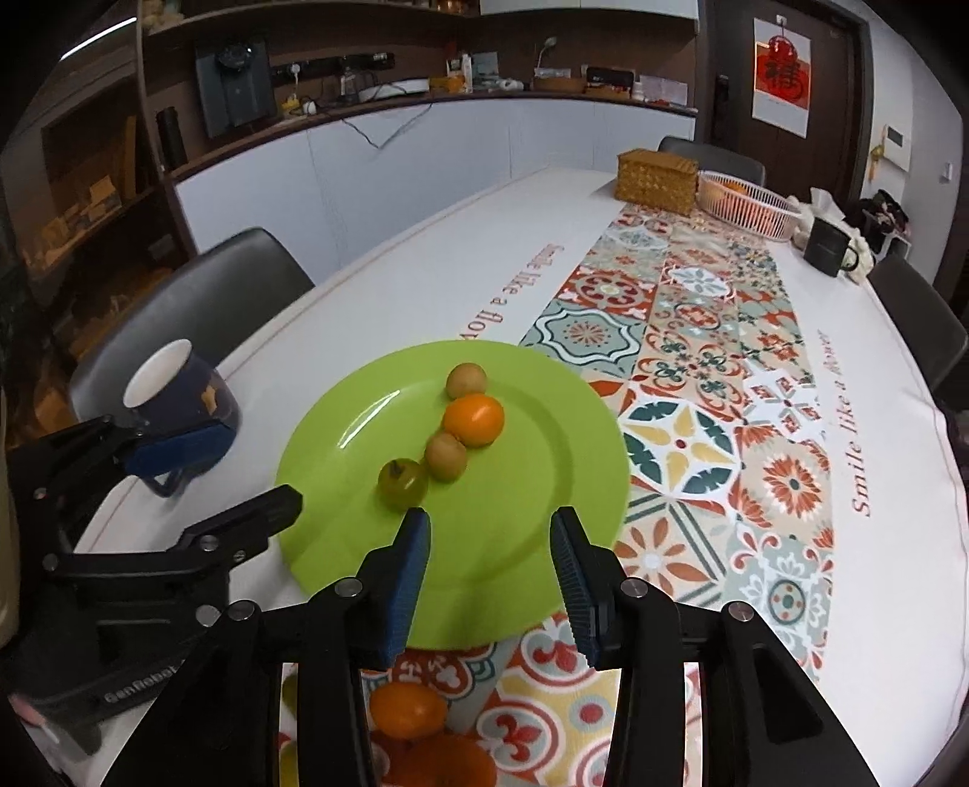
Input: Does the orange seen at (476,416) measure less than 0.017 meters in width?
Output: No.
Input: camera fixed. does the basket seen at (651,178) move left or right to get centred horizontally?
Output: Left.
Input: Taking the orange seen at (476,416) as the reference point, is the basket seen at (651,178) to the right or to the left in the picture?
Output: Right.
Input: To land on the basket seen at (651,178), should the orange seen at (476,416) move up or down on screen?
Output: Up.
